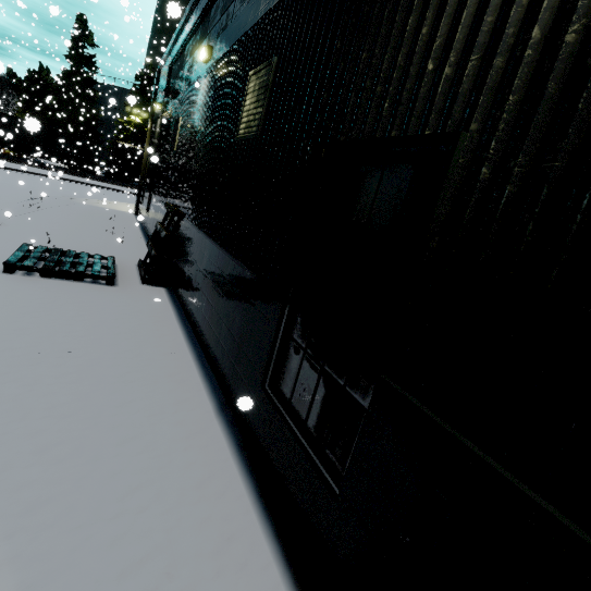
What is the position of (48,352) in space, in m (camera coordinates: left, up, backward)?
(3.25, -0.74, -4.61)

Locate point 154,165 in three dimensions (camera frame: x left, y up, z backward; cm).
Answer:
(644, 593, -1583)

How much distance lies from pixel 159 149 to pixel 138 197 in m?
5.90

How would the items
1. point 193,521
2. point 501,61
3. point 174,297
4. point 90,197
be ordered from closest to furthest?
point 501,61 < point 193,521 < point 174,297 < point 90,197

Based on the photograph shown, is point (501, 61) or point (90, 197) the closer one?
point (501, 61)

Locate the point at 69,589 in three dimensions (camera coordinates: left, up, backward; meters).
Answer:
(1.41, -1.84, -2.22)

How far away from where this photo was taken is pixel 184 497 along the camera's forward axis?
10.0 feet

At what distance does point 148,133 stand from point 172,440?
19.4 meters

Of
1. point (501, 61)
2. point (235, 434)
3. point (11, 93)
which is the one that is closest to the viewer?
point (501, 61)

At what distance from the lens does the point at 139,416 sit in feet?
12.7

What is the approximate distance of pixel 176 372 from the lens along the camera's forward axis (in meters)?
4.94

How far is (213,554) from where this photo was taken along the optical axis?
8.72ft

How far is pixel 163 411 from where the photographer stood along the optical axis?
4.06 metres

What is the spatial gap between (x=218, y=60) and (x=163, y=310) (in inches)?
211

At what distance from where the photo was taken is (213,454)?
364 cm

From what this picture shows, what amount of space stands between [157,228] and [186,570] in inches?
328

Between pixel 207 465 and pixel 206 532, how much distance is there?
0.73 m

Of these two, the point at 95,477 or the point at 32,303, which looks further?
the point at 32,303

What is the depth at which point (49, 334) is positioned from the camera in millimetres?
5041

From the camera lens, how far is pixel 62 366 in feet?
14.4

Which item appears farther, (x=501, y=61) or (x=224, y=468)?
(x=224, y=468)

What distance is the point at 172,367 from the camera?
16.6 feet

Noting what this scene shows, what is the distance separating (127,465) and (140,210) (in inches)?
700
